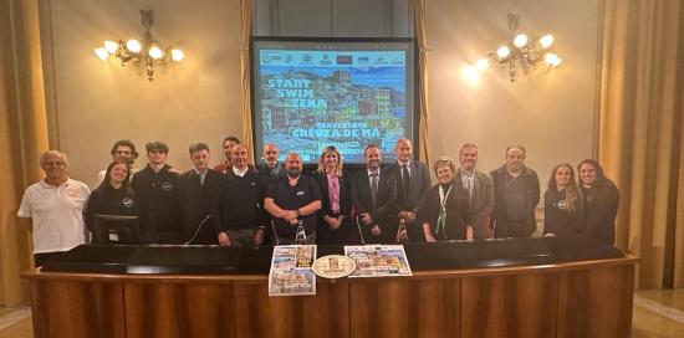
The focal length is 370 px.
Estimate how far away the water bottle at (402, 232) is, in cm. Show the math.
Opposite edges: (402, 218), (402, 243)
Actual size across the view ≈ 21.0 cm
Apparent size = 243 − 218 = 25 px
Distance from the camera = focal length × actual size ÷ apparent size = 370 × 21.0 ÷ 25 = 310.8 cm
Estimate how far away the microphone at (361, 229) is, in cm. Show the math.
Opposite edges: (357, 215), (363, 244)
Actual size across the view ≈ 25.6 cm
Apparent size = √((363 − 357)² + (244 − 215)²) = 30 px
Distance from the camera = focal length × actual size ÷ apparent size = 370 × 25.6 ÷ 30 = 315.7 cm
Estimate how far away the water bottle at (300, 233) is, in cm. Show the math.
Opposite edges: (300, 219), (300, 244)
Actual size across the view ≈ 20.1 cm
Apparent size = 244 − 219 = 25 px
Distance from the camera = focal length × actual size ÷ apparent size = 370 × 20.1 ÷ 25 = 297.5 cm
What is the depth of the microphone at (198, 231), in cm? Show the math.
Opposite edges: (210, 214), (187, 245)
Actual size across the view ≈ 31.5 cm
Apparent size = √((210 − 187)² + (245 − 214)²) = 39 px
Distance from the camera = focal length × actual size ÷ apparent size = 370 × 31.5 ÷ 39 = 298.8 cm
